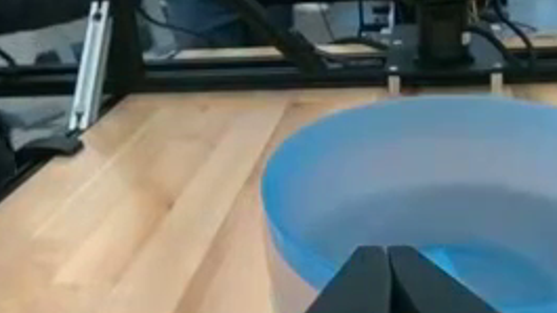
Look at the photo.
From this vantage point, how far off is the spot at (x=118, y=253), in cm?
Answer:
I'd estimate 46.1 cm.
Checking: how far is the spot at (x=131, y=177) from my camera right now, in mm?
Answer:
Roughly 574 mm from the viewpoint.
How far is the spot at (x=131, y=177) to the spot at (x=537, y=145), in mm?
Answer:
Estimated: 351 mm.
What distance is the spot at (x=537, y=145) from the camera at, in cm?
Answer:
It's about 32.8 cm away.
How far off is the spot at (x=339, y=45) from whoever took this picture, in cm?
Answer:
Depth: 87.2 cm.
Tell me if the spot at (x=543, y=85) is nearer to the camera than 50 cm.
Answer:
no
